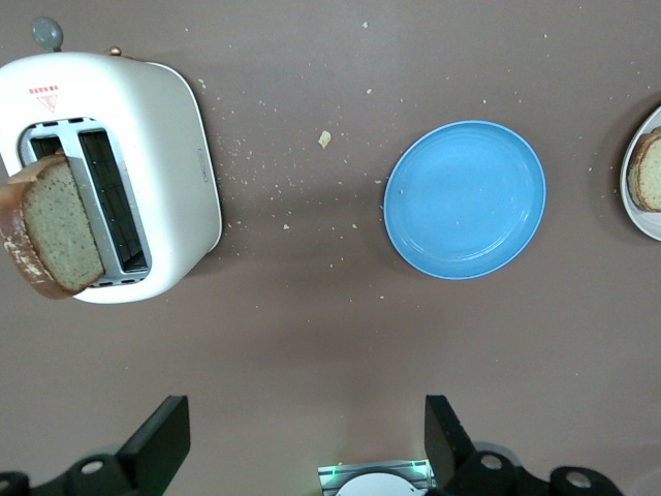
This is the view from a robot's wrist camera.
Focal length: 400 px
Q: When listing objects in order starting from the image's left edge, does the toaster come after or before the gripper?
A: before
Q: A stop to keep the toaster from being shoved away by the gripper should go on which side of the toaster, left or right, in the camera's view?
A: left
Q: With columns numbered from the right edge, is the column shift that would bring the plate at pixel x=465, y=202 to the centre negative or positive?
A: positive
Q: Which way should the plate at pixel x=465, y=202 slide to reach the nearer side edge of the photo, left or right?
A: right
